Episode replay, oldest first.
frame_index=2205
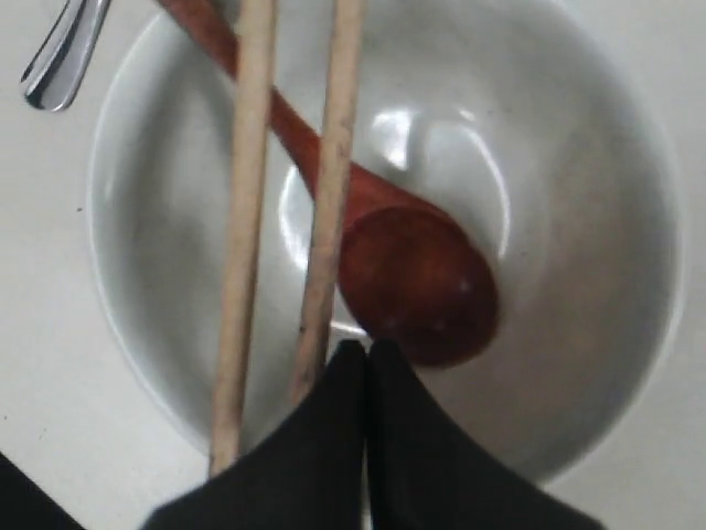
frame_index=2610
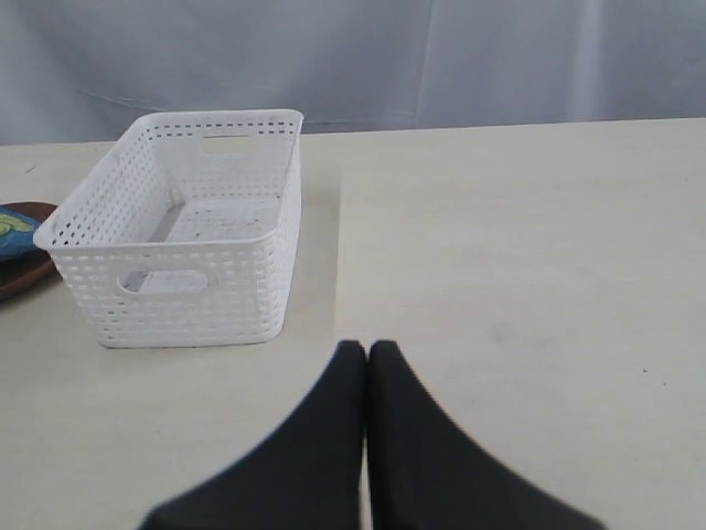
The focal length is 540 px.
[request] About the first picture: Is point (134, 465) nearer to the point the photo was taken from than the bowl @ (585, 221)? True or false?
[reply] False
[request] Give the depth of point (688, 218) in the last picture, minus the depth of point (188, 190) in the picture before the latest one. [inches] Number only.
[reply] 12.9
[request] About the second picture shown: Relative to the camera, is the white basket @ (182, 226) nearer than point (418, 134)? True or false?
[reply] True
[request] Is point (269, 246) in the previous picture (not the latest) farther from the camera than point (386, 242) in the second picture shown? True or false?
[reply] False
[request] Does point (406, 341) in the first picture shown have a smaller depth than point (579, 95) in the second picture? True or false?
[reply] True
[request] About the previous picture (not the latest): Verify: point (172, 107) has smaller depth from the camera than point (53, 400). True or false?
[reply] True
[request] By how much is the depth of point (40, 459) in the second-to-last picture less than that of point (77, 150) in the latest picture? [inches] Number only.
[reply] 17.1
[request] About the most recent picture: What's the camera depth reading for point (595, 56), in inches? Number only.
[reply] 32.4
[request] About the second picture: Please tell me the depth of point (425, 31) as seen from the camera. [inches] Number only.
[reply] 32.1
